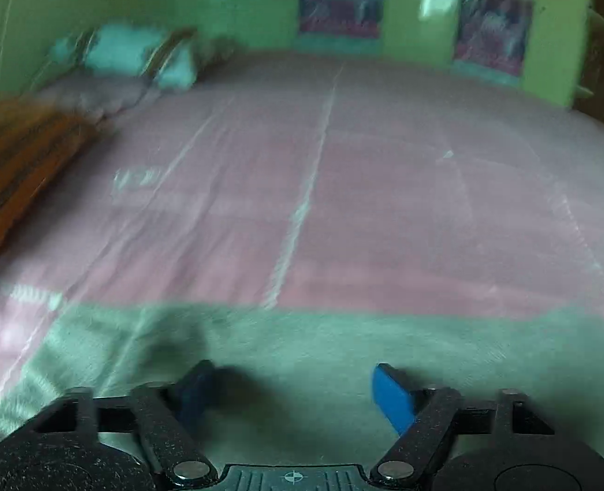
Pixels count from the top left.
the depth at the surface at (13,344)?

17.3cm

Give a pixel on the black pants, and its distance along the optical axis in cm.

no black pants in this image

